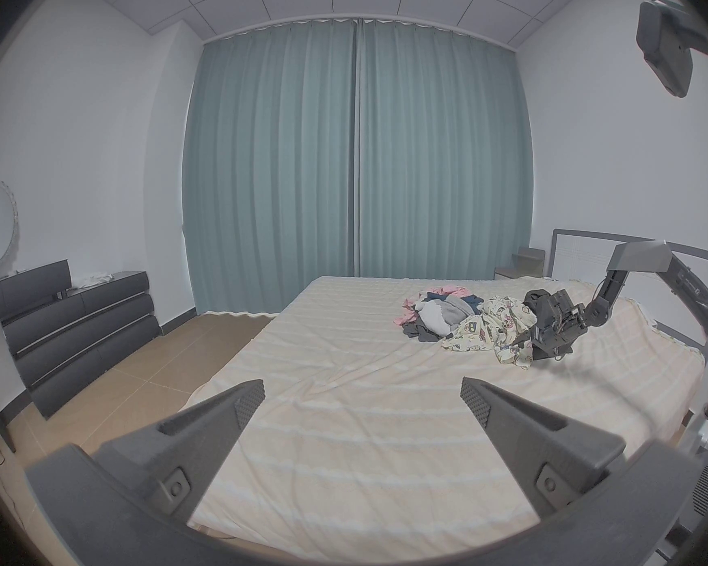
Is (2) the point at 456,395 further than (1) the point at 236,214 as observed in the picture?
No

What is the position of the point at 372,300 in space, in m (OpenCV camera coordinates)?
(0.095, 0.090, 1.080)

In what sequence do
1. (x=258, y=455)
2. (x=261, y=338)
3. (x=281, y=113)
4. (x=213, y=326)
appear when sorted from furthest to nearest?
1. (x=213, y=326)
2. (x=281, y=113)
3. (x=261, y=338)
4. (x=258, y=455)

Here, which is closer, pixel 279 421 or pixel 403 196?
pixel 279 421

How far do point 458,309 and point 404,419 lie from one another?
19.34 inches

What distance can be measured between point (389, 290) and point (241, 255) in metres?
1.354

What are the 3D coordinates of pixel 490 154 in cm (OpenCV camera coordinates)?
(121.2, -114.7, 147.7)

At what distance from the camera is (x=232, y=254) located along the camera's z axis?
174.2cm

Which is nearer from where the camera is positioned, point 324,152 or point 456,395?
point 456,395

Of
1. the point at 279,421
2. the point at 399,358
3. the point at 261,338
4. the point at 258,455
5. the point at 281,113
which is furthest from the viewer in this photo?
the point at 281,113

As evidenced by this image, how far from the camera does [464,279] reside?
5.821ft

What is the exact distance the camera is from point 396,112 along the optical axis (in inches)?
55.35

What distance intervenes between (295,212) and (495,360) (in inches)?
65.22

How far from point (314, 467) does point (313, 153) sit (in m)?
1.849

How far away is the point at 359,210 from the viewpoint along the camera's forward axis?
160.6cm

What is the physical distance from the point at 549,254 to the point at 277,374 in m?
2.190

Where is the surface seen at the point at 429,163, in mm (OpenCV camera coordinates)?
(619, -984, 1524)

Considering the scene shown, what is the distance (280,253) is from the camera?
1757mm

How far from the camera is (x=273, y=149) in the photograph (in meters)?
1.504

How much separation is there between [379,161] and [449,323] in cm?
139.3

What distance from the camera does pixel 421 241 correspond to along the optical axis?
1698mm

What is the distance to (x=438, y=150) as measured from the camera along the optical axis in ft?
4.890

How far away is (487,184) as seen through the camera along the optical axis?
1.553 meters
